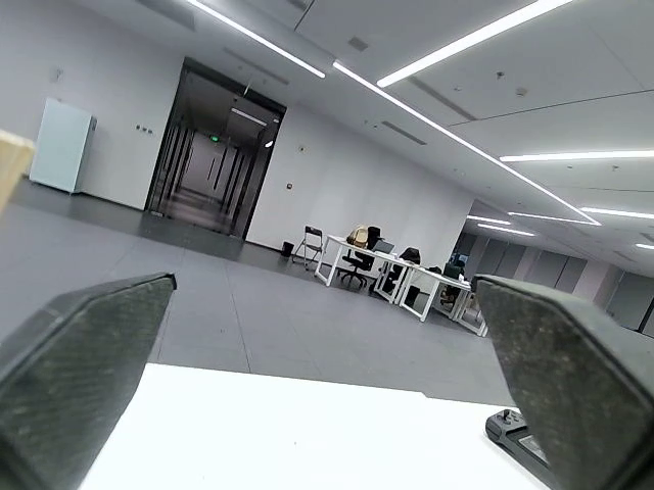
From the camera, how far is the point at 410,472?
15.81 inches

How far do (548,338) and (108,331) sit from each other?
0.347ft

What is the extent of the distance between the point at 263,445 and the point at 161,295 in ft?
1.068

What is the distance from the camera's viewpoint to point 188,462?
30.4cm

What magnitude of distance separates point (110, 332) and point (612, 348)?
11.3cm

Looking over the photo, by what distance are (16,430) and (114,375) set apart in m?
0.024

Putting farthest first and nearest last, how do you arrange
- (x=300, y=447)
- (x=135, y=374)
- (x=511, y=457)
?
(x=511, y=457), (x=300, y=447), (x=135, y=374)

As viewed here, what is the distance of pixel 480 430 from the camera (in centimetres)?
57.5

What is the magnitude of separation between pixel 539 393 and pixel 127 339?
107 mm

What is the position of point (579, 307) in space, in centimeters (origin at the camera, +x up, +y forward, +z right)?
(-1.0, 7.0, 5.7)

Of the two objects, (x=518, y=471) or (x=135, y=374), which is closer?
(x=135, y=374)

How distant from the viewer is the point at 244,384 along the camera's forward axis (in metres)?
0.442

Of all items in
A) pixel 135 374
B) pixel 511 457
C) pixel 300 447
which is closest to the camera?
pixel 135 374

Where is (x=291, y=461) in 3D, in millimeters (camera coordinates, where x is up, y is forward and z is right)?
(-223, 348, -38)

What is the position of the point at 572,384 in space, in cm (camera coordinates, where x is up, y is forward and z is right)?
(-2.7, 6.9, 5.5)

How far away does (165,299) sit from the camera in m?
0.099

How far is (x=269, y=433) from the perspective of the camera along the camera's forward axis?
0.374m

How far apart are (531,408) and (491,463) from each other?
533 millimetres

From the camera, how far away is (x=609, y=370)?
2.41 inches

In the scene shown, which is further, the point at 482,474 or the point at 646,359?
the point at 482,474

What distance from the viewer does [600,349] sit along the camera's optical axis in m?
0.063

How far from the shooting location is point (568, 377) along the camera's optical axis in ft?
0.228

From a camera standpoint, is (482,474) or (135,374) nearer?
(135,374)
